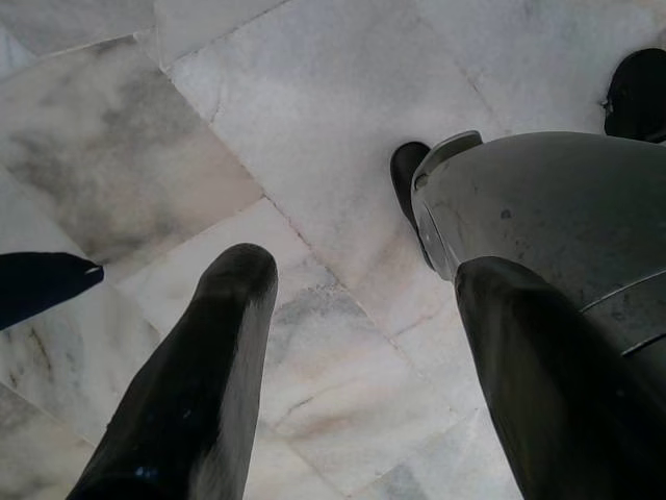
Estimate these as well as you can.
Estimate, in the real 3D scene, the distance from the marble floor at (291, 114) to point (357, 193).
Looks like 14.1 centimeters.
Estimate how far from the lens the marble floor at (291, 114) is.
Close to 58.1 centimeters.
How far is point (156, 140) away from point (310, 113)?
I get 22.5 centimeters.
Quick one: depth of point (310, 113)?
Point (310, 113) sits about 57.9 centimeters away.
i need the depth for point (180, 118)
Roughly 59.2 centimeters.
